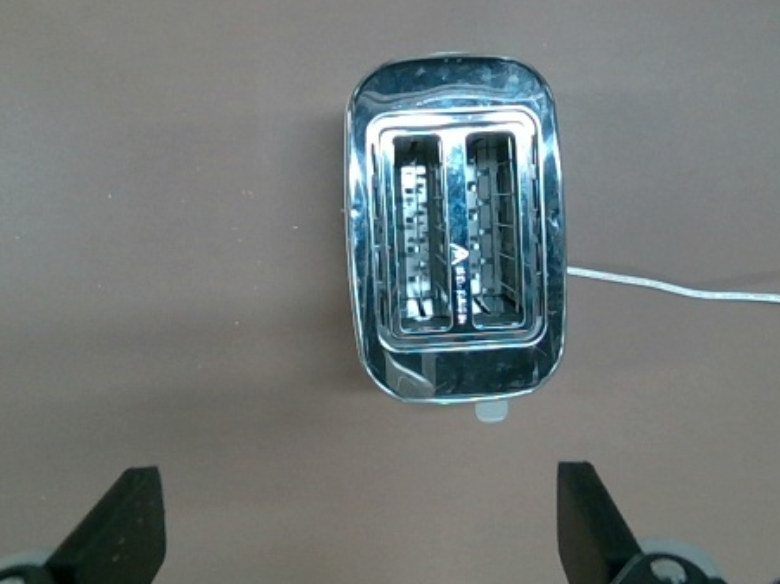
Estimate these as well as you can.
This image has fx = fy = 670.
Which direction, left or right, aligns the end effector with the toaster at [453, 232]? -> Right.
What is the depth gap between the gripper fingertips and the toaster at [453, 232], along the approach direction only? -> About 312 millimeters.
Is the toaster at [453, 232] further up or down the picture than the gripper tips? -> Up.
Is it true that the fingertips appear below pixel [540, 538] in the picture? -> No.
